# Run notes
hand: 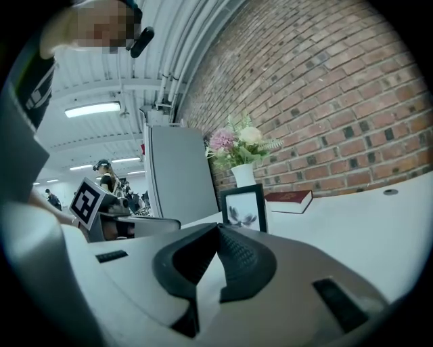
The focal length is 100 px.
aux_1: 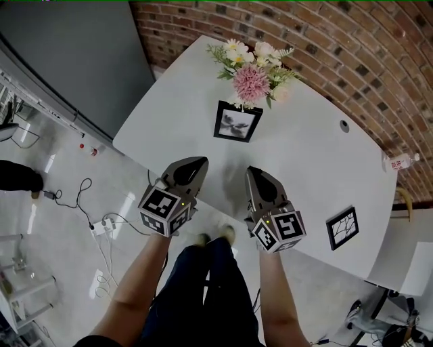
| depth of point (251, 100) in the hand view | 56.2 centimetres. |
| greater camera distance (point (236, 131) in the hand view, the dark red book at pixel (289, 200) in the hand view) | The dark red book at pixel (289, 200) in the hand view. |
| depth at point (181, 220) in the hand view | 74.7 centimetres. |
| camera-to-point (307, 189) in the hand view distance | 37.2 centimetres. |
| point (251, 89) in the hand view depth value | 54.5 centimetres. |
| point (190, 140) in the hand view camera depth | 95.2 centimetres. |
